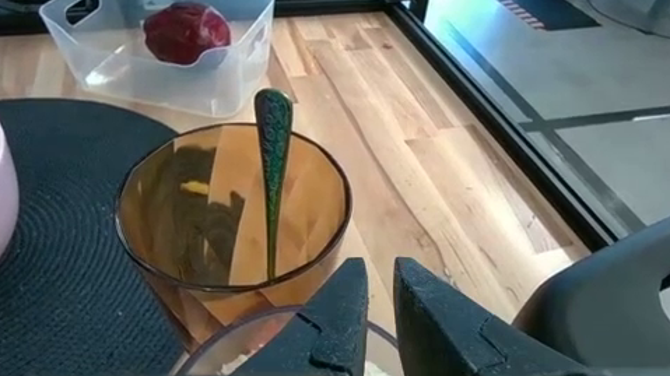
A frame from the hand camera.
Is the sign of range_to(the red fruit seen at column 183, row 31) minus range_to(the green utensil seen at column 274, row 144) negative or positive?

positive

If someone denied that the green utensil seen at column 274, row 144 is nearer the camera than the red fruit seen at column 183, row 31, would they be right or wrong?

wrong

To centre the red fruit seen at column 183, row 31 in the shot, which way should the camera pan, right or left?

left

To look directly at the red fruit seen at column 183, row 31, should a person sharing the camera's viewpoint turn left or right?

left

